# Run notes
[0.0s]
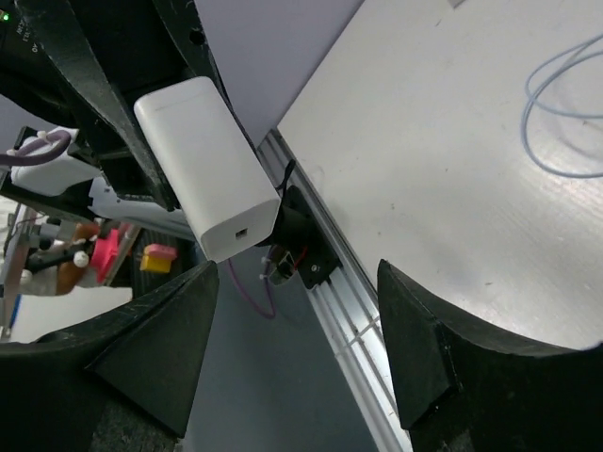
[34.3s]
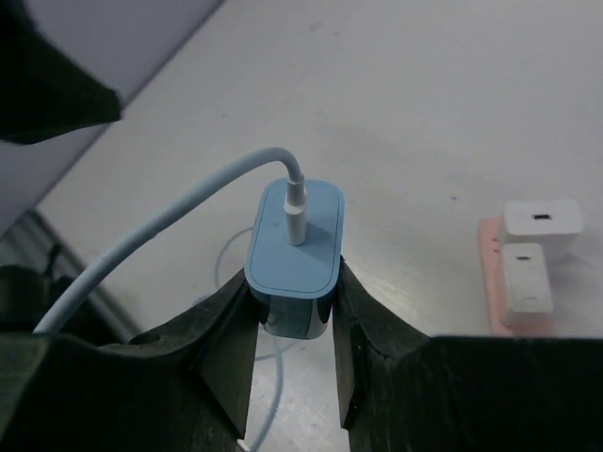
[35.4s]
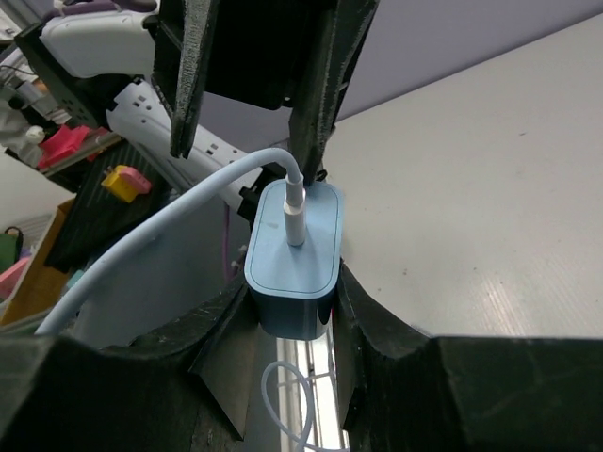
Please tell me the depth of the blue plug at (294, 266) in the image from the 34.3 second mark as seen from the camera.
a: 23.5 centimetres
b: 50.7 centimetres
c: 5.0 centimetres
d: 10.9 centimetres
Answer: d
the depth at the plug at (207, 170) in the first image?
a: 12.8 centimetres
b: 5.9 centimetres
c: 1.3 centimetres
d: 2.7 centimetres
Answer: a
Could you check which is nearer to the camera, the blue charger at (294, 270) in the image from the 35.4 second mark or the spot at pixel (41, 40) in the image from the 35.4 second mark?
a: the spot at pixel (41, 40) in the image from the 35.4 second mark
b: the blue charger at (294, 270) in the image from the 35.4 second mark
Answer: b
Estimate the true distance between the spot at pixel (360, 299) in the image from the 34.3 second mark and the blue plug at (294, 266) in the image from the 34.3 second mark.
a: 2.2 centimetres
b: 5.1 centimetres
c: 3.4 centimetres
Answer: a
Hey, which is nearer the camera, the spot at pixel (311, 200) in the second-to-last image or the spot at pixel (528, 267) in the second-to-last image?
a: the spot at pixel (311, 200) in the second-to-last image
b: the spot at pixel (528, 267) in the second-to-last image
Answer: a
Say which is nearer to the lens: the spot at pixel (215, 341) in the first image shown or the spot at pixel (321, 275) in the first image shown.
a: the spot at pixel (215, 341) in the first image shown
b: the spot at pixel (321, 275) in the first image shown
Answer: b
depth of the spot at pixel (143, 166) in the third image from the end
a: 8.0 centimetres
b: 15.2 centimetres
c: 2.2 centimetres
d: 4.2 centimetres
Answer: b
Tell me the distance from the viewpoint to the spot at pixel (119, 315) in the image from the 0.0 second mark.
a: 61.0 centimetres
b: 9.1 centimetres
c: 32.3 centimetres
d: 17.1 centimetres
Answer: b
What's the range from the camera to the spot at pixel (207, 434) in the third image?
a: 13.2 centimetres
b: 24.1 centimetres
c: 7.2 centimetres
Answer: c
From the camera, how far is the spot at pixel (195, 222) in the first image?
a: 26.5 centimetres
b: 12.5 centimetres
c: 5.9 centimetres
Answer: b
